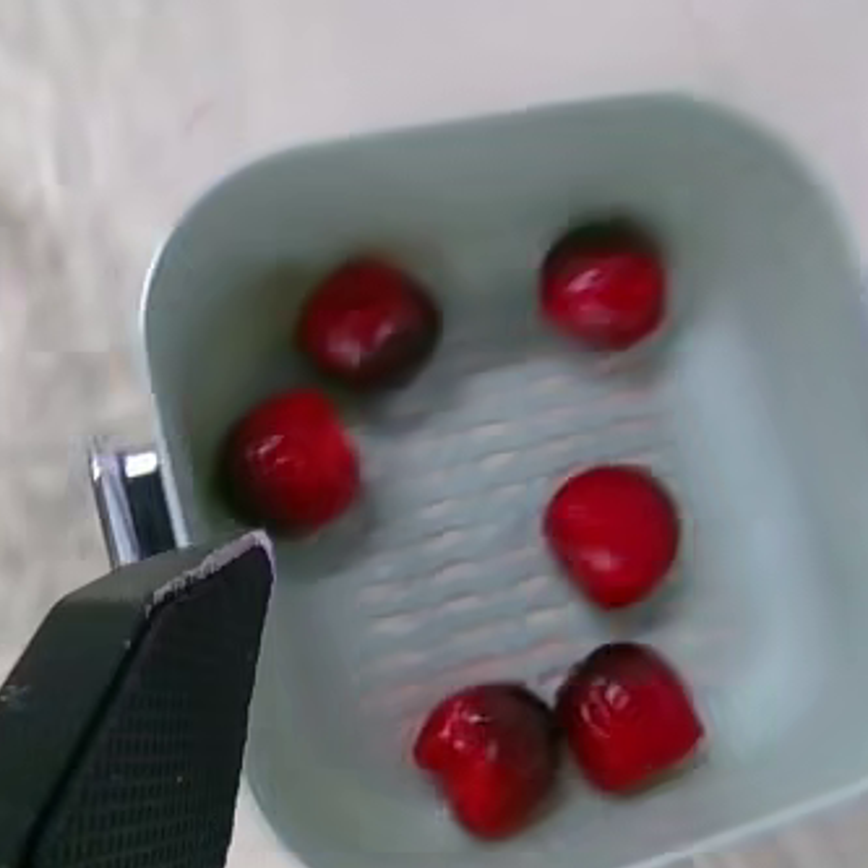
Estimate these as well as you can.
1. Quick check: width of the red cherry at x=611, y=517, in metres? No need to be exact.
Something like 0.03 m.
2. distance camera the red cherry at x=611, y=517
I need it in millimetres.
237 mm.
